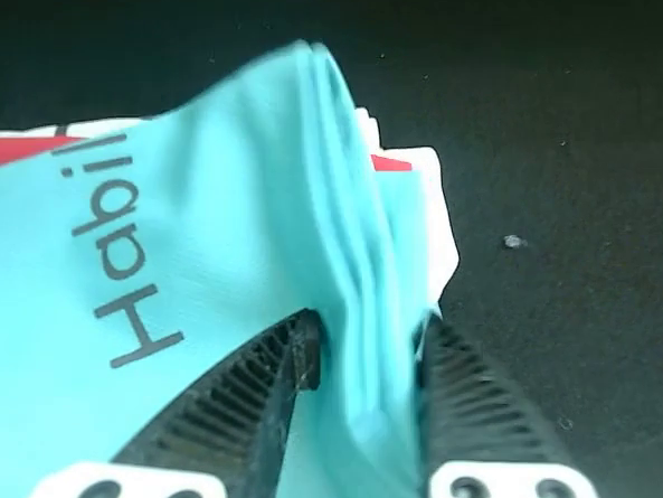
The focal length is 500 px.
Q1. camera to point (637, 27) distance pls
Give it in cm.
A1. 26.1 centimeters

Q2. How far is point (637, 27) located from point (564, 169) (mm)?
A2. 97 millimeters

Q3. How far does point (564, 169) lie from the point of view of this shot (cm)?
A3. 23.8 centimeters

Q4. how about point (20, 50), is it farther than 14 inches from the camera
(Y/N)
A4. N

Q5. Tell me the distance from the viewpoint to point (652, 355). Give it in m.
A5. 0.232 meters

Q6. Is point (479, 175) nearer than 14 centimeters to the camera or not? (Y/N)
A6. N

